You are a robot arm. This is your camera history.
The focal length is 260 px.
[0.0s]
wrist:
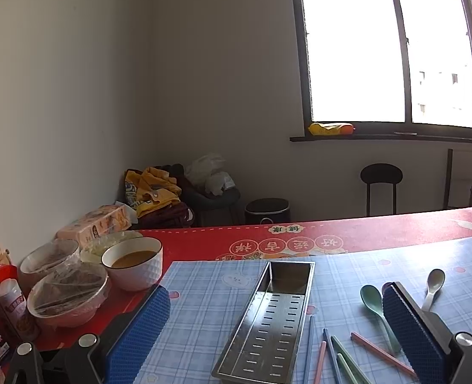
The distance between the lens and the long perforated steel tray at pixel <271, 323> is 384 mm.
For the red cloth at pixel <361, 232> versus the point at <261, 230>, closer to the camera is the red cloth at pixel <361, 232>.
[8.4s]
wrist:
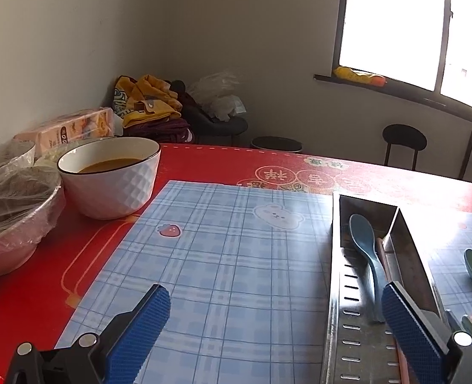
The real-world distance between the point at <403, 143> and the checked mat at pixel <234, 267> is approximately 1236 mm.
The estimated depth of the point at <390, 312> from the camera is 82 mm.
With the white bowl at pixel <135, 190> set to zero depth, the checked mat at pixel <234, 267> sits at -60 mm.
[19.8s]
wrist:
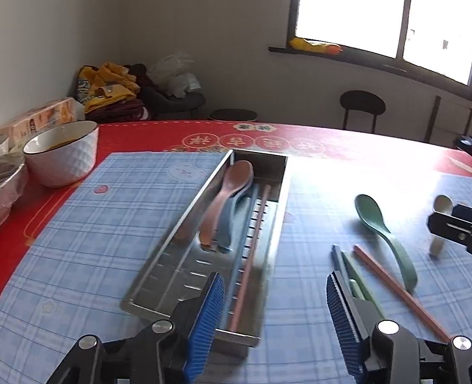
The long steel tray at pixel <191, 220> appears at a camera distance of 261 mm.
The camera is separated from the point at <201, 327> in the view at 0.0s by 396 mm.
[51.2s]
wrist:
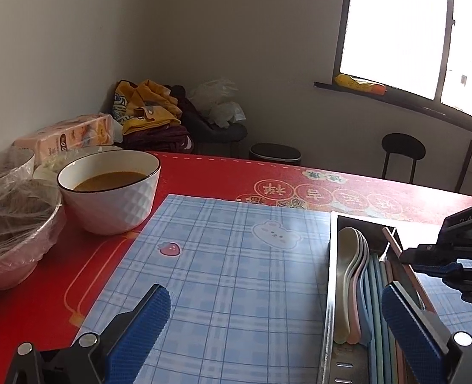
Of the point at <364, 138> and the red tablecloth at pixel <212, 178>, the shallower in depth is the red tablecloth at pixel <212, 178>.
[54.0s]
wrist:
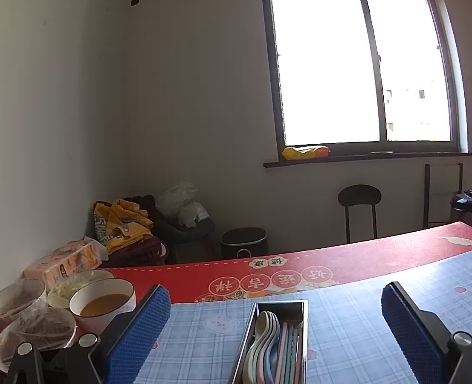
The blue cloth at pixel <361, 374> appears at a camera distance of 261 mm.
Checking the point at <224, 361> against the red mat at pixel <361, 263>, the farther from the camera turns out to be the red mat at pixel <361, 263>.
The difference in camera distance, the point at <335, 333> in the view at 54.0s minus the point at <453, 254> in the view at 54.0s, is -135 mm.
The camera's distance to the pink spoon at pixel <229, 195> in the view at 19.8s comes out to 311 mm.
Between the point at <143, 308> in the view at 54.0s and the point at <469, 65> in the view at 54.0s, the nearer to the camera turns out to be the point at <143, 308> in the view at 54.0s.
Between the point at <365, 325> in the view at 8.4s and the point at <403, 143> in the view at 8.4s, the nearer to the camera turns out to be the point at <365, 325> in the view at 8.4s.
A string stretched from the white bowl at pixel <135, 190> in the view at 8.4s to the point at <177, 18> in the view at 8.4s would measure 1172 mm.
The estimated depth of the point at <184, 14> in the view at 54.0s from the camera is 1265 mm.
